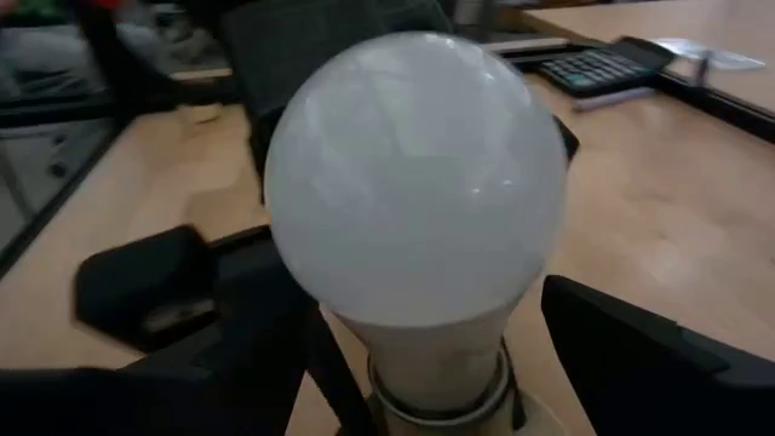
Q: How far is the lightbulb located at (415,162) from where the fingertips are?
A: 0.057 m
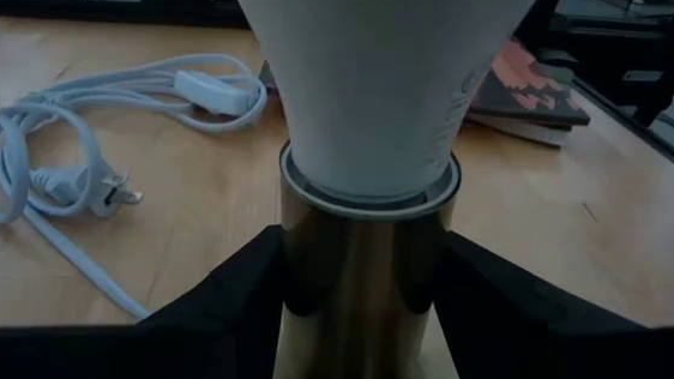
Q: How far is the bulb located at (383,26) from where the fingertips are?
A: 0.072 m
